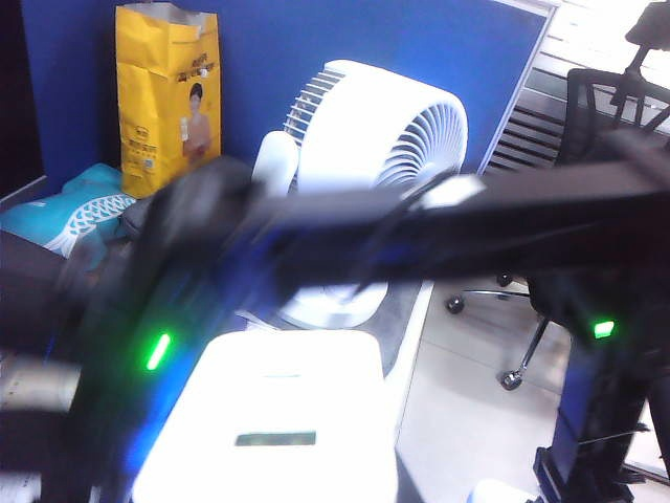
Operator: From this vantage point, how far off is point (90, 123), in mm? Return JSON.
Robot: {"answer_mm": 749}
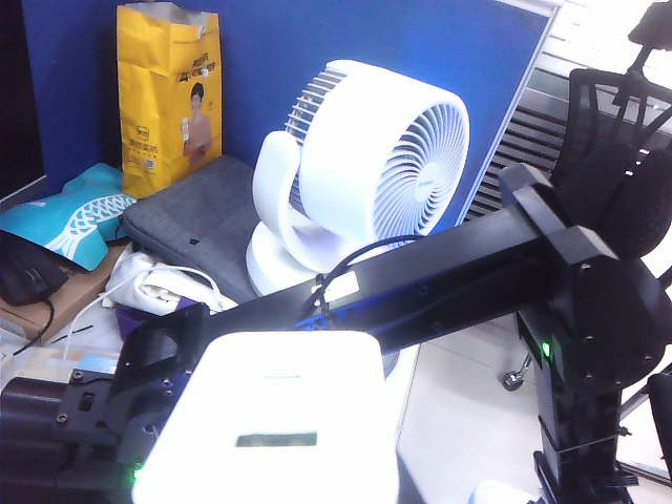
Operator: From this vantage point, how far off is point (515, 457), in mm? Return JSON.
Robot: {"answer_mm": 1528}
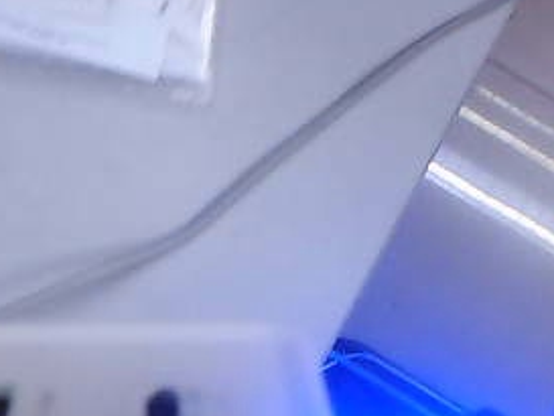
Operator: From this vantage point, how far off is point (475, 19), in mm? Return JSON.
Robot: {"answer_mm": 423}
